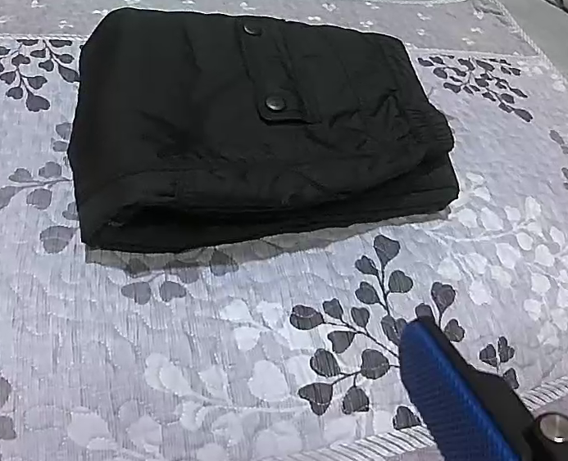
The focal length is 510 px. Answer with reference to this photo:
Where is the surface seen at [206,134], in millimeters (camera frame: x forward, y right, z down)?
(354, -55, -69)

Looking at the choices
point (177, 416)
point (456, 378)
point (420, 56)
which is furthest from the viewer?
point (420, 56)

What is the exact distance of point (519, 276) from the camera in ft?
1.421

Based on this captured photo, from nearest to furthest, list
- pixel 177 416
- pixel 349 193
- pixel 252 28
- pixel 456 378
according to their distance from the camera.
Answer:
pixel 456 378 → pixel 177 416 → pixel 349 193 → pixel 252 28

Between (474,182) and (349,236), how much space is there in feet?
0.579

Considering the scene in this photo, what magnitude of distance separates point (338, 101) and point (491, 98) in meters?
0.328

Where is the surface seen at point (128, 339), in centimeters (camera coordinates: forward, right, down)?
(30.7, -9.8, 7.2)

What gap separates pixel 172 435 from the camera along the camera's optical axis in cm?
28.1

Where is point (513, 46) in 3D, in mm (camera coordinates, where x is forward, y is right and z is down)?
(752, 402, -297)

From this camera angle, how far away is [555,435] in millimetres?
75

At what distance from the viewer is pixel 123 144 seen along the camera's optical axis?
312 millimetres

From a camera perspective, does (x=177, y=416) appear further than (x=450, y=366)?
Yes

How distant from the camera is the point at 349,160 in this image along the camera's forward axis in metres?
0.373

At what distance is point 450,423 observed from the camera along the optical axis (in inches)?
3.73

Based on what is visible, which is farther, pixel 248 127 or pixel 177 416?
pixel 248 127

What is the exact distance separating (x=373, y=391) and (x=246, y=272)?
0.419 ft

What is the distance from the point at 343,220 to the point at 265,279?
0.087 meters

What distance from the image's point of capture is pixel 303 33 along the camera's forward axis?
1.459 ft

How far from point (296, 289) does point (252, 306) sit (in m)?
0.038

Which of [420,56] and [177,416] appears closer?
[177,416]

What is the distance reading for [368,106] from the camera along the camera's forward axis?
1.380ft

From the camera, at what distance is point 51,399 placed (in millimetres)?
267

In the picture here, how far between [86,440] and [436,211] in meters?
0.352
